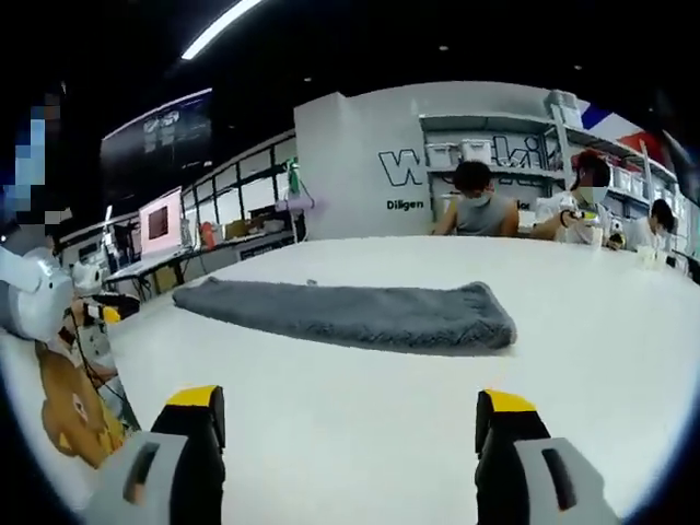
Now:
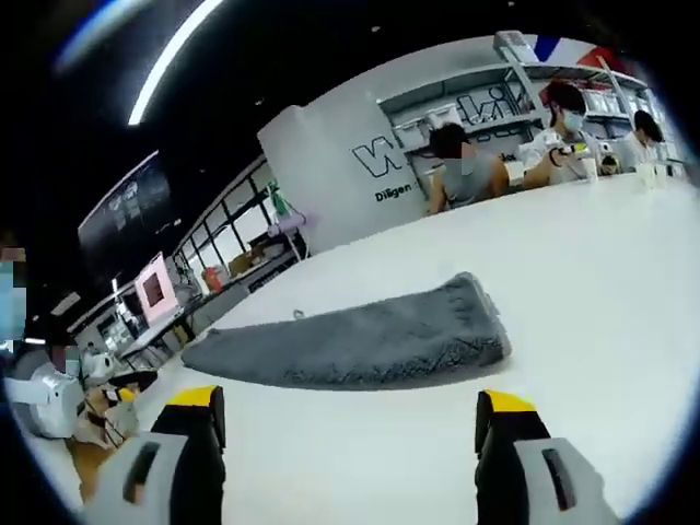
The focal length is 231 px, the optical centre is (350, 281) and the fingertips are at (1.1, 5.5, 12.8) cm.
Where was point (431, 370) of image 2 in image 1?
[456, 341]
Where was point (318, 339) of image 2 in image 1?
[338, 305]
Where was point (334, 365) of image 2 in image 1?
[365, 326]
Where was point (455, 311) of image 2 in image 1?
[471, 307]
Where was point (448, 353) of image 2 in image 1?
[472, 329]
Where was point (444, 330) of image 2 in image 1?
[465, 317]
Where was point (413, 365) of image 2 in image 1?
[442, 335]
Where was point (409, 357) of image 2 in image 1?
[437, 329]
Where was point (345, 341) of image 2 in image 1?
[368, 311]
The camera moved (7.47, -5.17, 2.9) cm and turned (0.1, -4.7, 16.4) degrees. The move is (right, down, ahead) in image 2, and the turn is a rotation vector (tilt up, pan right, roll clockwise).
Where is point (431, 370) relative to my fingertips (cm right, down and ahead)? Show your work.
Match in image 1: (456, 341)
Lens distortion: too large to triangulate
Estimated depth ~ 18.8 cm
Right of the camera ~ 7.3 cm
Down from the camera ~ 8.0 cm
Offset = (right, down, depth) - fingertips = (7.3, 8.0, 18.8) - (1.1, 5.5, 12.8) = (6.2, 2.5, 6.0) cm
Between the fingers? no
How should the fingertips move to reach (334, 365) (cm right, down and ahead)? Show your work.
Match in image 1: (365, 326)
Lens distortion: small
With the camera's turn undone = (365, 326) rotated by (-0.1, 4.7, -16.4) degrees = (396, 318)
Shift in x = 396 - 334 = 62 px
Pixels from centre = 396 - 350 = 46 px
Depth = (focal length * move right - pixels from centre * move ahead) / shift = (231 * 7.47 - 46 * 2.9) / 62 = (1725.57 - 133.4) / 62 = 1592.17 / 62 = 25.7 cm
Right of the camera ~ -2.0 cm
Down from the camera ~ 9.9 cm
Offset = (right, down, depth) - fingertips = (-2.0, 9.9, 25.7) - (1.1, 5.5, 12.8) = (-3.1, 4.4, 12.9) cm
Between the fingers? no
